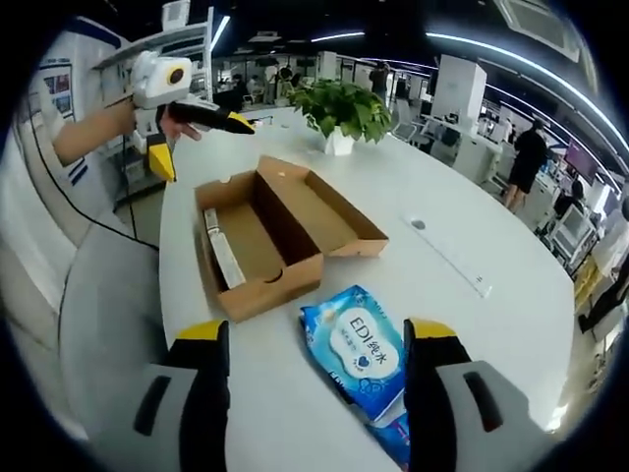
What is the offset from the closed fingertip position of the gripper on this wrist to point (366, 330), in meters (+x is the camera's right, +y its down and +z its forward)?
(0.057, 0.079, 0.125)

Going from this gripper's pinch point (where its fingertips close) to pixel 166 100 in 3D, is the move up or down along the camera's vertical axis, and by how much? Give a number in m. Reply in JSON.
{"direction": "up", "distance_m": 0.227}

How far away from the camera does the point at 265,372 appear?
9.11 inches

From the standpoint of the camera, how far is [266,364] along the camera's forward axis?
0.790 feet

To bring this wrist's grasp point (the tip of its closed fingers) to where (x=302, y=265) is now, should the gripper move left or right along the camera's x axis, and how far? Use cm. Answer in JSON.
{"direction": "left", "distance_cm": 2.9}

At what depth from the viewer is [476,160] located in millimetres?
2091

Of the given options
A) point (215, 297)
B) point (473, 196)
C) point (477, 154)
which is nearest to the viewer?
point (215, 297)

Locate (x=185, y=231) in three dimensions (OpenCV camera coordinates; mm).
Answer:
(-307, -1, 419)

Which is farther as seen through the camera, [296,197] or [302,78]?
[302,78]

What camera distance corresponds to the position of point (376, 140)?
2.109 ft

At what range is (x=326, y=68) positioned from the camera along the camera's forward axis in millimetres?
4738

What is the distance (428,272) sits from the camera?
0.373 metres

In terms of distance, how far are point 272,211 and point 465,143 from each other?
3049mm

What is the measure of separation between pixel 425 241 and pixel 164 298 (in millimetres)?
564

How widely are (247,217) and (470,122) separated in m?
3.862

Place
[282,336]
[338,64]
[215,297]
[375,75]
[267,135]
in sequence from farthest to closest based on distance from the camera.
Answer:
[338,64] > [375,75] > [267,135] > [215,297] > [282,336]

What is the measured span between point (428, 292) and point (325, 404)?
0.878 feet

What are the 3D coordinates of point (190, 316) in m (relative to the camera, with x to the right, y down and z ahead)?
(-0.208, 0.139, 0.278)

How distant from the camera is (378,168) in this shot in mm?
713

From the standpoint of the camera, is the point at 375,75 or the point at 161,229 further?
the point at 375,75

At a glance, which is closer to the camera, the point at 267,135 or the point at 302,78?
the point at 267,135

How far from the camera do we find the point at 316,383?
0.738 ft

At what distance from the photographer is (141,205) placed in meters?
1.783

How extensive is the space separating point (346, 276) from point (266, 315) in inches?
6.07

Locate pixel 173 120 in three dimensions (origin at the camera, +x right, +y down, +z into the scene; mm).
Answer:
(-208, -164, 217)

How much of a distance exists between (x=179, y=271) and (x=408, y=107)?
11.409 ft

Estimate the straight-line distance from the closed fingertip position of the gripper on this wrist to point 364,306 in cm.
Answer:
17.1
